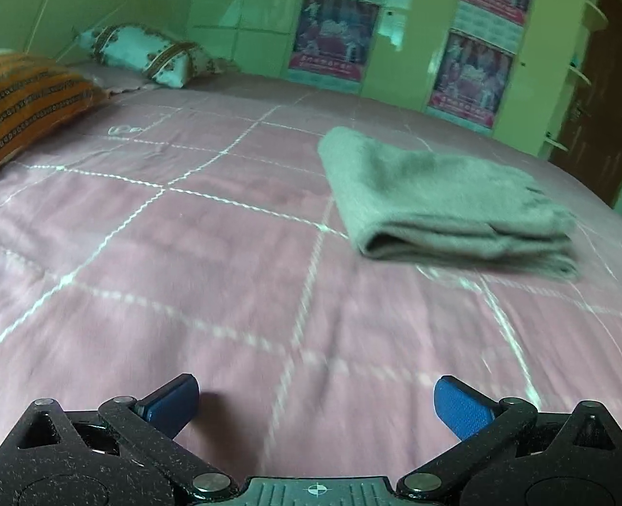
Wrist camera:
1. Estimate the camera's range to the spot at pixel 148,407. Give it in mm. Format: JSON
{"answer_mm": 88}
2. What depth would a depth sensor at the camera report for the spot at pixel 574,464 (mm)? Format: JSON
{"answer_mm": 49}
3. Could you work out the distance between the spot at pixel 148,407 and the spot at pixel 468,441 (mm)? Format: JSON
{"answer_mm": 85}
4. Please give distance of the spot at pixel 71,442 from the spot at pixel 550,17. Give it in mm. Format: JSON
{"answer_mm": 2093}
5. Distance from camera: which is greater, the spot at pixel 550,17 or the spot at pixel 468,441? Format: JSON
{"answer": "spot at pixel 550,17"}
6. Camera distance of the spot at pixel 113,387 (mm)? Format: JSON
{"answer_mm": 138}
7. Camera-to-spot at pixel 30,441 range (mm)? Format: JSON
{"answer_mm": 58}
